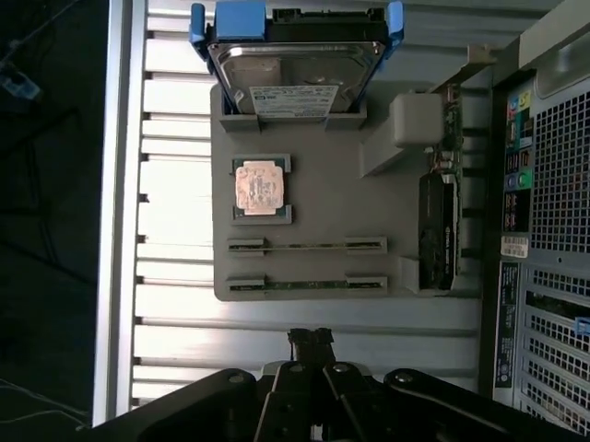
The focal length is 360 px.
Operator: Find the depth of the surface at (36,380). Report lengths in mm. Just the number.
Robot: 1168
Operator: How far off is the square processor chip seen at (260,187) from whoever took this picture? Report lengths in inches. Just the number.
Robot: 13.0
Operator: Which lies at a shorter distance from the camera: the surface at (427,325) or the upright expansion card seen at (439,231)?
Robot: upright expansion card seen at (439,231)
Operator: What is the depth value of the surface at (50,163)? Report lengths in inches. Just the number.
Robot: 45.0
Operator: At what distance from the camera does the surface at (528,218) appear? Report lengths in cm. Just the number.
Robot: 30.2
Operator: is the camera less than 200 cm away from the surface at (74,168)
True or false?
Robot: True.
